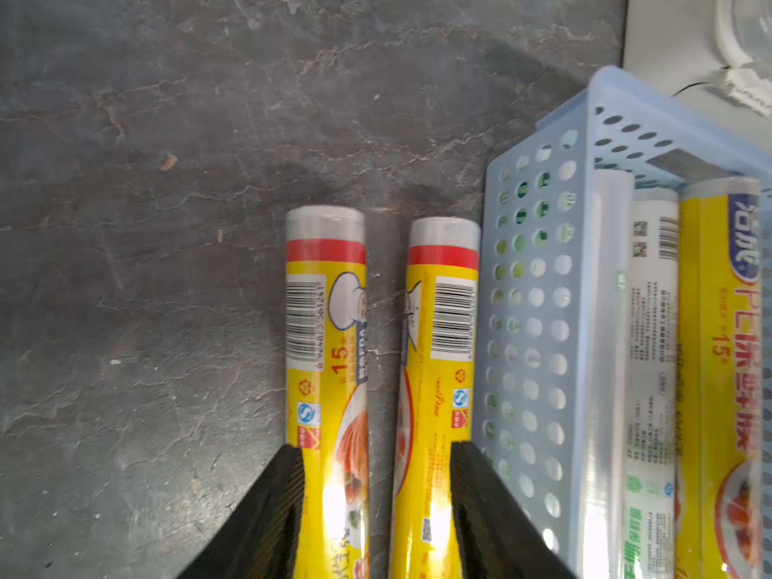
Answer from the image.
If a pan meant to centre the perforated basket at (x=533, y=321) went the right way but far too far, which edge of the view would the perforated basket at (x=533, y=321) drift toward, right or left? left
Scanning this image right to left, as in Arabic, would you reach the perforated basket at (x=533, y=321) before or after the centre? before
